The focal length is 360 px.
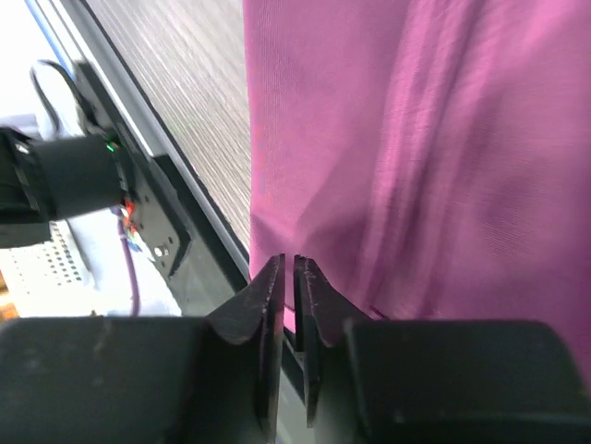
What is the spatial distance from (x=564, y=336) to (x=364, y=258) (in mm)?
101

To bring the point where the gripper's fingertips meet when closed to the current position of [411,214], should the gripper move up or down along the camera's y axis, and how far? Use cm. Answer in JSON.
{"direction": "up", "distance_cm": 2.0}

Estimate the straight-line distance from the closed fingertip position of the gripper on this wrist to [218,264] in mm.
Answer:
111

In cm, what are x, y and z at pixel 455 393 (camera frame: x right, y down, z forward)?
(1.3, 1.4, 3.0)

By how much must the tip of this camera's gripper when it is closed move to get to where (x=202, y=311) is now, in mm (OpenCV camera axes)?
(-72, 53, 138)

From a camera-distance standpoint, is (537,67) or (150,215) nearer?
(537,67)

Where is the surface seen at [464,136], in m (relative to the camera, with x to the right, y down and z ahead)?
(0.045, -0.023, 0.096)

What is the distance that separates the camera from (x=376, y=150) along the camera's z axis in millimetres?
116

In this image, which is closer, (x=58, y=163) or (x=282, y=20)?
(x=282, y=20)

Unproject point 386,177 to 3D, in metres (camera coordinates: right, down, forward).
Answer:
(0.029, -0.014, 0.116)

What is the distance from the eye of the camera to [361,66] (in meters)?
0.11

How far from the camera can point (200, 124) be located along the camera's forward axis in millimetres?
208

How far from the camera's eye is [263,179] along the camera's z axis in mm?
165

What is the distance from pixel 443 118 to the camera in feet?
0.32

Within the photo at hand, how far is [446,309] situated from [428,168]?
4.6cm

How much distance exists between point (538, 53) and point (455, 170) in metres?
0.03

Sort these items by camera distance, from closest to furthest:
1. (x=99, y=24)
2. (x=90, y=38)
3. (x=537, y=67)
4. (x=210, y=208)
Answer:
(x=537, y=67), (x=210, y=208), (x=99, y=24), (x=90, y=38)

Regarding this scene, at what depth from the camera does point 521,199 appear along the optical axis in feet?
0.29

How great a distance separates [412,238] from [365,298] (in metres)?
0.04

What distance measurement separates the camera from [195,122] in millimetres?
213

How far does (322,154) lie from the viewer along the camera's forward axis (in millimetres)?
135

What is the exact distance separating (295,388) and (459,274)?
0.15 metres

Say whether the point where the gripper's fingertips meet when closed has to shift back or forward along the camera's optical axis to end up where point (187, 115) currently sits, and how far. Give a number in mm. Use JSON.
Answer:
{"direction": "forward", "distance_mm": 67}

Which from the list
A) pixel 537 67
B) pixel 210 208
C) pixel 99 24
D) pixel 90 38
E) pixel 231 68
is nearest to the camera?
pixel 537 67

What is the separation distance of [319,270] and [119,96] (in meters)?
0.25

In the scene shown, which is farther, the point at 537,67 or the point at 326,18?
the point at 326,18

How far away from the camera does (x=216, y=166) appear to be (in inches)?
8.27
